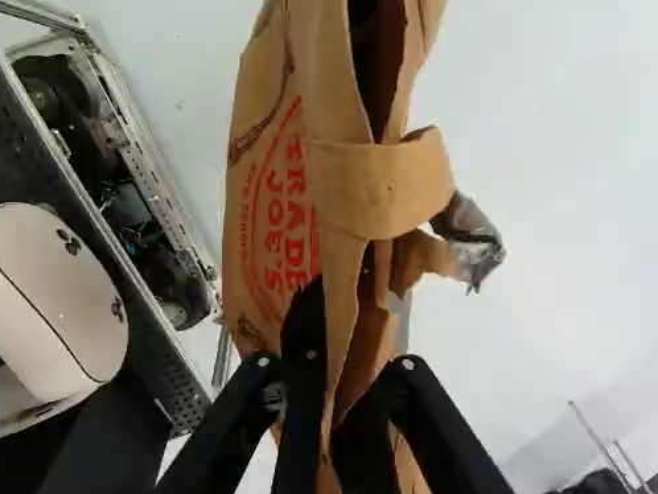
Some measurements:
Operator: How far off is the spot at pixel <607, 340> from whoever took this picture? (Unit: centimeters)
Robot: 104.7 centimeters.
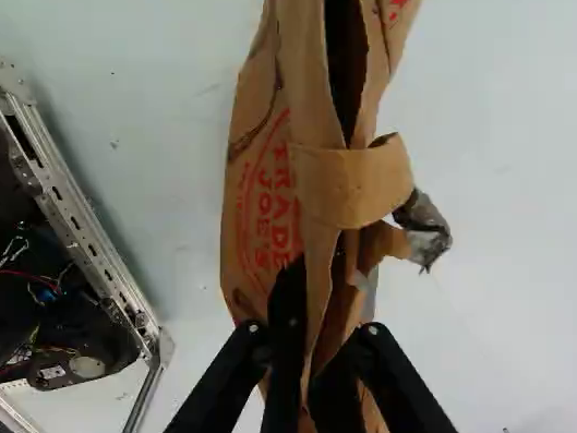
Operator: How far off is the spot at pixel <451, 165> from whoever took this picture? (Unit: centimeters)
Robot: 50.6 centimeters.
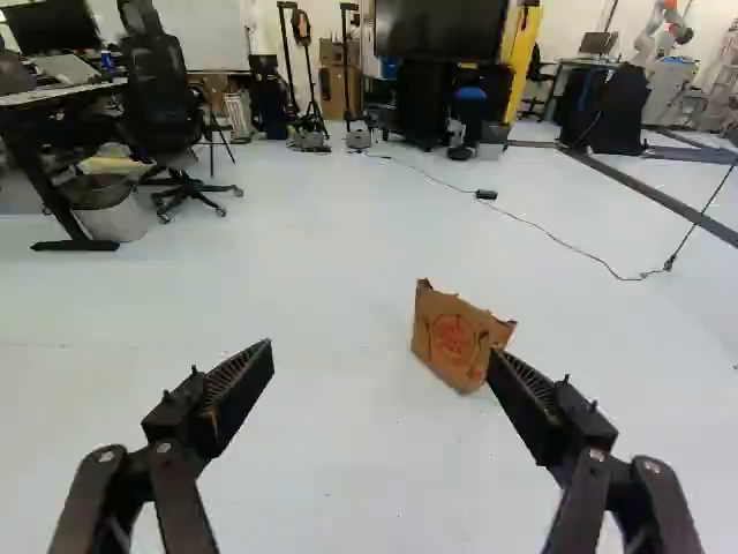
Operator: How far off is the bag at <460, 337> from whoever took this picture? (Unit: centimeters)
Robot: 100.1 centimeters.
